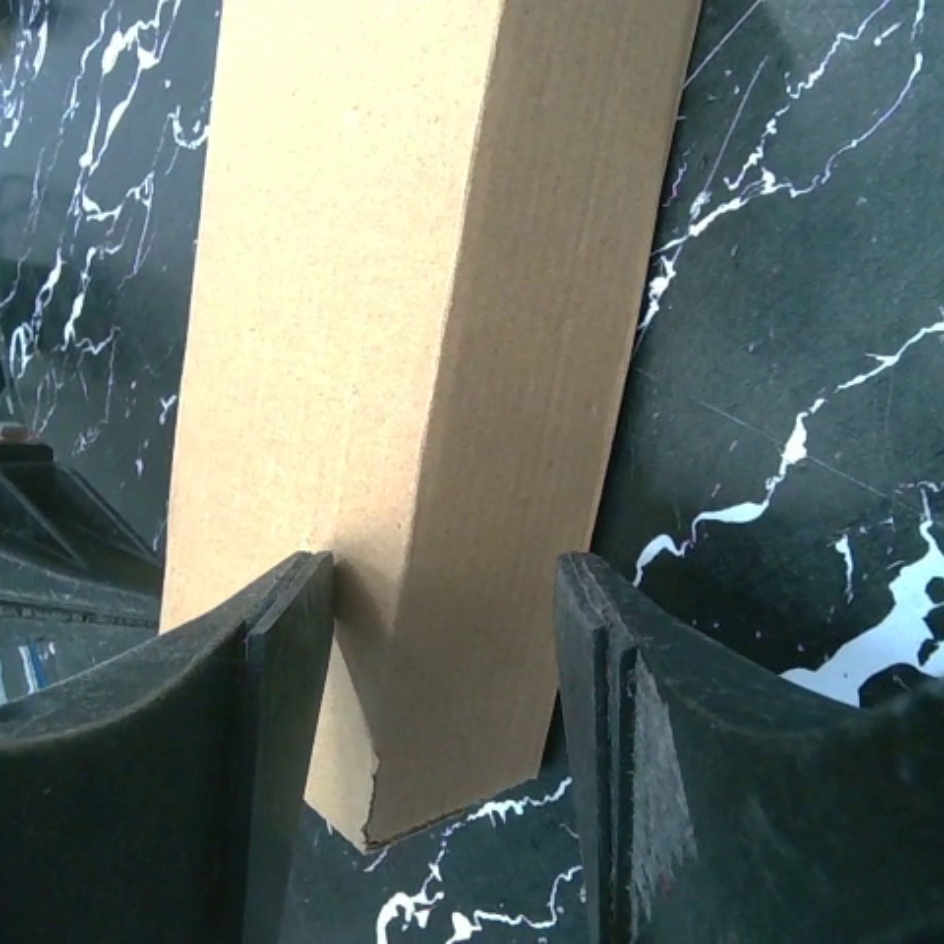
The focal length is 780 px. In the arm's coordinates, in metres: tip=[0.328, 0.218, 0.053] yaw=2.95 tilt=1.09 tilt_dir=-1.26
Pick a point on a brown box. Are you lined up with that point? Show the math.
Brown box: at (433, 177)
Where the gripper would land if lowered vertically: (443, 566)
Error right in the image ≈ 0.014 m
Error up in the image ≈ 0.067 m
Image right, in the arm's axes = (cos(yaw), sin(yaw)) = (cos(2.95), sin(2.95)) = (-0.982, 0.190)
Image up, in the arm's axes = (-sin(yaw), cos(yaw)) = (-0.190, -0.982)
Move = error right × image right + error up × image up = 0.014 × (-0.982, 0.190) + 0.067 × (-0.190, -0.982) = (-0.026, -0.063) m
Target = tip + move = (0.328, 0.218) + (-0.026, -0.063) = (0.302, 0.155) m
Distance to move = √((-0.026)² + (-0.063)²) = 0.068 m
Lined up (within 0.02 m)? 0.068 ≥ 0.02, so no
